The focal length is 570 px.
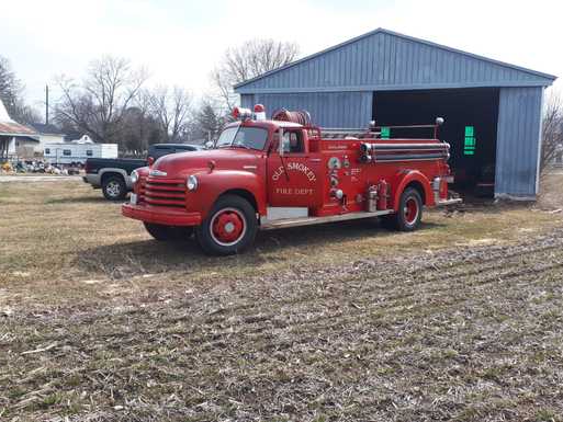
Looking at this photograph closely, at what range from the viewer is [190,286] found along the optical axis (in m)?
6.61

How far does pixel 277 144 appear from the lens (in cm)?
907

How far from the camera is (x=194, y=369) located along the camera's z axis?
416 centimetres

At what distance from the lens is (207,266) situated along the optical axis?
7675mm

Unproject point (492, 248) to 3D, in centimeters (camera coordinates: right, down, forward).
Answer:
(345, 61, 925)

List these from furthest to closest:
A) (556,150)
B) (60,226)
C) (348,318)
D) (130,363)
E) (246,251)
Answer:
1. (556,150)
2. (60,226)
3. (246,251)
4. (348,318)
5. (130,363)

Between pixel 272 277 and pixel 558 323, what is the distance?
3.26 metres

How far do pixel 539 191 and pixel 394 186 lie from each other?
9210 millimetres

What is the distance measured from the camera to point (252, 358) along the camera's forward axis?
4388mm

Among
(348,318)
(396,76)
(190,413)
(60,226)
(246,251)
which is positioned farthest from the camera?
(396,76)

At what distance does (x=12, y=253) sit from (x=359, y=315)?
553 centimetres

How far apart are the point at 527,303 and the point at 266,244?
460 centimetres

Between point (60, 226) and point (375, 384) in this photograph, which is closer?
point (375, 384)

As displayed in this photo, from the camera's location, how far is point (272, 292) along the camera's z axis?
6.36 meters

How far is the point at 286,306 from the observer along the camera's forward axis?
579 centimetres

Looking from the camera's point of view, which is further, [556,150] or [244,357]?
[556,150]

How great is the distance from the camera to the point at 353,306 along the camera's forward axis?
580 centimetres

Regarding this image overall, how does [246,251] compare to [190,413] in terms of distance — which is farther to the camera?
[246,251]

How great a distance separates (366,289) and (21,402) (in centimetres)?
389

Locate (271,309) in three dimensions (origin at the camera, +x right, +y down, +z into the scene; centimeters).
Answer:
(-10, 99, 566)

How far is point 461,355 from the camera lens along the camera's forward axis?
4451mm

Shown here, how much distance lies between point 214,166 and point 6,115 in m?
51.8

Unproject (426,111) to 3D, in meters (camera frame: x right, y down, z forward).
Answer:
(6.04, -4.17, 23.58)
